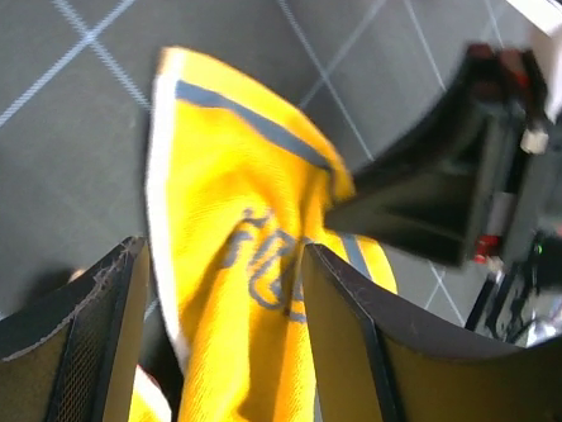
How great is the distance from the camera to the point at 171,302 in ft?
0.789

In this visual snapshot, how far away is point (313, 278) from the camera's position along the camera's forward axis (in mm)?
130

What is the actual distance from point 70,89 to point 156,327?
0.119 meters

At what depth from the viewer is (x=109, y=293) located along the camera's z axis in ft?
0.332

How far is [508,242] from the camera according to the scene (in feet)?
0.809

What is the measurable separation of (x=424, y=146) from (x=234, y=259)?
11.3 cm

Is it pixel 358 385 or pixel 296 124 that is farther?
pixel 296 124

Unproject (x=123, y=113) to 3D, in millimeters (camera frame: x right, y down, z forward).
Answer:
(-71, -44, 217)

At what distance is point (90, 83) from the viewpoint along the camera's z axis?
204 mm

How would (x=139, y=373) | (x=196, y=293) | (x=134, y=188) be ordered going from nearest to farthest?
(x=139, y=373), (x=134, y=188), (x=196, y=293)

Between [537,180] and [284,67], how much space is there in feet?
0.463

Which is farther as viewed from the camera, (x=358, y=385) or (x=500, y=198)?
(x=500, y=198)

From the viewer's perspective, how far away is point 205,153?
0.246m

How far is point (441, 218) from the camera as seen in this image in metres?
0.264

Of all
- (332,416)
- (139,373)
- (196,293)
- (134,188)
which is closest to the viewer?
(332,416)

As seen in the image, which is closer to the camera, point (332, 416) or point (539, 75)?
point (332, 416)

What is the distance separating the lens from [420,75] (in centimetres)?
38.0

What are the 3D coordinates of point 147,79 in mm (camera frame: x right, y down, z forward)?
(-62, -61, 223)

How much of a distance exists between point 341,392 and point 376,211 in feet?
0.599

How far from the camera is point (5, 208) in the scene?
187mm

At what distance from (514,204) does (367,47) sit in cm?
15.2

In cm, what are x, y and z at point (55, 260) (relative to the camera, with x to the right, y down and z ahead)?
(-9.5, 2.1, 20.3)

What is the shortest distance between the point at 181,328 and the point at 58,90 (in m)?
0.125
